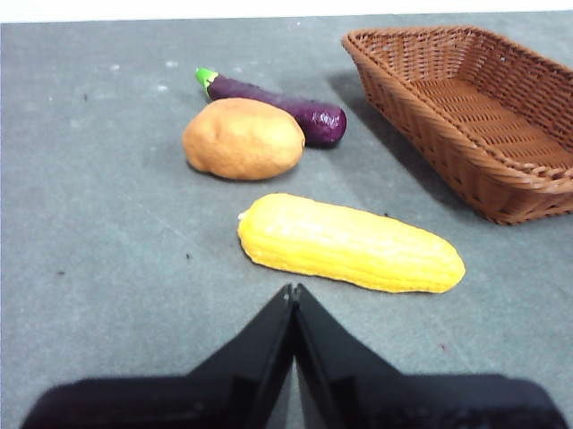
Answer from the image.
width (the brown-orange oval potato near (243, 138)) (millimetres) ... 62
shallower of the bumpy yellow corn cob near (289, 232) and the brown-orange oval potato near (243, 138) ... bumpy yellow corn cob
the brown-orange oval potato near (243, 138) tip-to-tip length (millimetres) ... 90
approx. length of the bumpy yellow corn cob near (289, 232) (millimetres) ... 134
width of the bumpy yellow corn cob near (289, 232) in scene (millimetres) ... 43
